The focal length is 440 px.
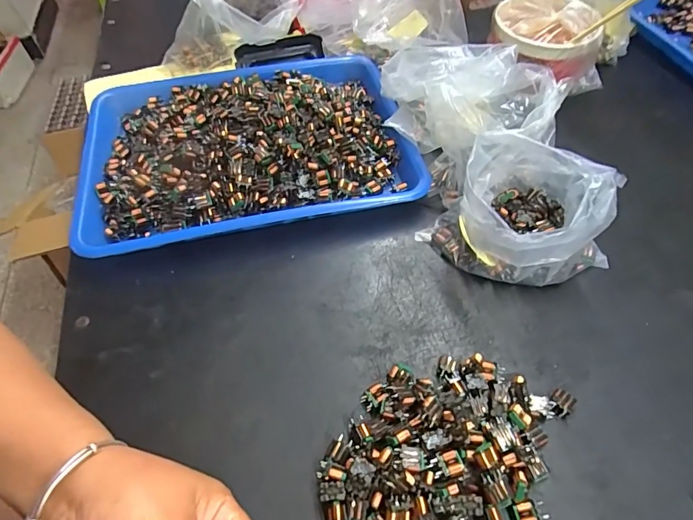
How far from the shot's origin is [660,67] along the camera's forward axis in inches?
21.91

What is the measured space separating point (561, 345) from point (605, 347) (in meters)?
0.03

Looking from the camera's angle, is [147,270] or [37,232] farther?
[37,232]

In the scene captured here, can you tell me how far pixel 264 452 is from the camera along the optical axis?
0.31 m

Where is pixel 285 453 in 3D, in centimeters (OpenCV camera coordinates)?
(-4.3, 13.6, 30.9)

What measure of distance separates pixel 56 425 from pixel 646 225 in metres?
0.50

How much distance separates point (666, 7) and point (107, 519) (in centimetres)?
82.8

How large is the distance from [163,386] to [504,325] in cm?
27.6

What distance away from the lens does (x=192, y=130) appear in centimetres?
45.0

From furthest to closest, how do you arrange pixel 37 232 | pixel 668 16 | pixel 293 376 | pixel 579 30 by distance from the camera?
1. pixel 37 232
2. pixel 668 16
3. pixel 579 30
4. pixel 293 376

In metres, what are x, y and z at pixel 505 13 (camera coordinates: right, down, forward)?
(0.180, -0.279, 0.499)

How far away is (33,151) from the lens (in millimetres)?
1520

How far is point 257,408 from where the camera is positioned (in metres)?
0.33

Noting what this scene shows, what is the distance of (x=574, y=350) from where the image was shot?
13.83 inches

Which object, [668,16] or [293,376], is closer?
[293,376]

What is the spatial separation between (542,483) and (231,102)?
1.434 ft

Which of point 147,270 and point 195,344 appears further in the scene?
point 147,270

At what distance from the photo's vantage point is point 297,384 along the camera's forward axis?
0.34 metres

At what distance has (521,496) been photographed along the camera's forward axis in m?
0.28

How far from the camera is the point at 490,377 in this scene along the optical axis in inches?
13.00

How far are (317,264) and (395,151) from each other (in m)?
0.15

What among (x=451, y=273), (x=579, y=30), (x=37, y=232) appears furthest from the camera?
(x=37, y=232)

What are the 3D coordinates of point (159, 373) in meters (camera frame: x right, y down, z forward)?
(-0.147, 0.089, 0.346)
